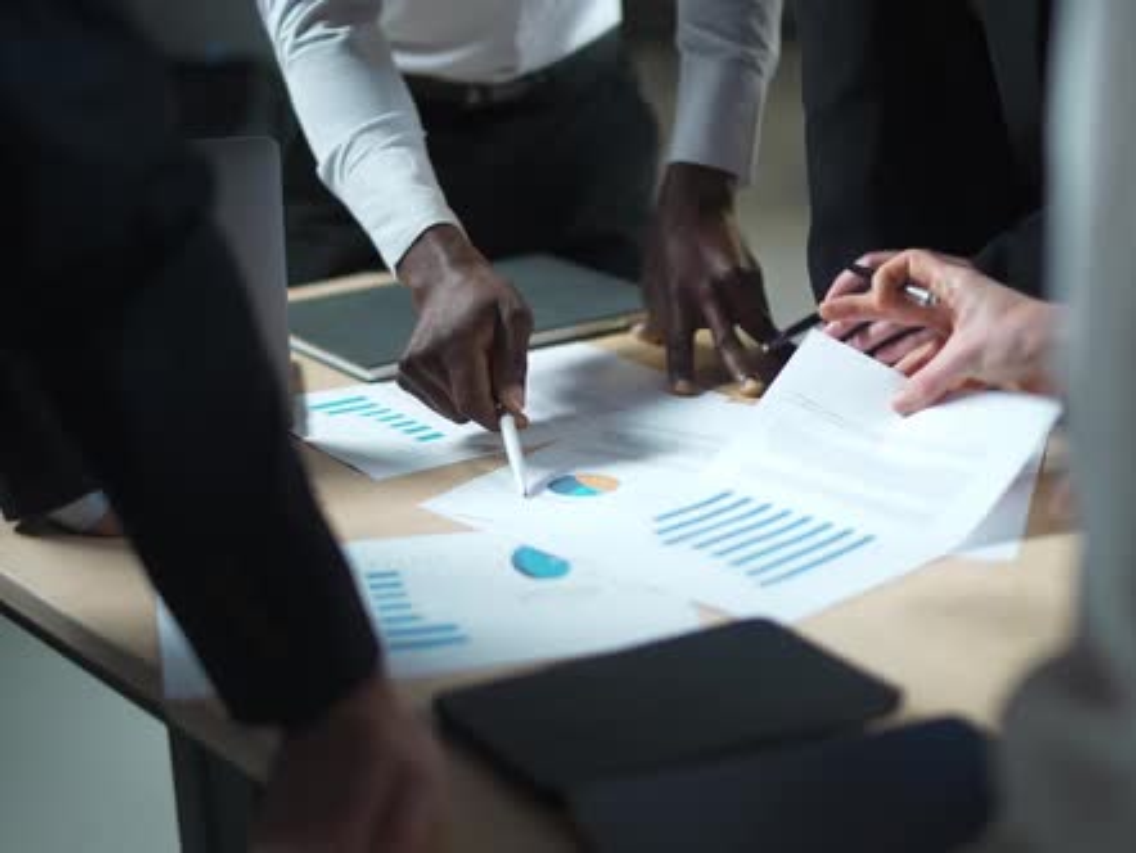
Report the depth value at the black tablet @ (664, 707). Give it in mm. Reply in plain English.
Relative to the camera, the black tablet @ (664, 707) sits at a depth of 1079 mm.

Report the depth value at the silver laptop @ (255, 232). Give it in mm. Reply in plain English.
Relative to the camera, the silver laptop @ (255, 232) sits at a depth of 1373 mm.

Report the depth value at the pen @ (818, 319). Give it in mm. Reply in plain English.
Relative to the camera, the pen @ (818, 319) sits at a depth of 1547 mm.

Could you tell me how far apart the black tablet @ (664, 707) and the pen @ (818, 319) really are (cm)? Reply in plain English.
A string stretched from the black tablet @ (664, 707) to the pen @ (818, 319) would measure 51.4 cm.

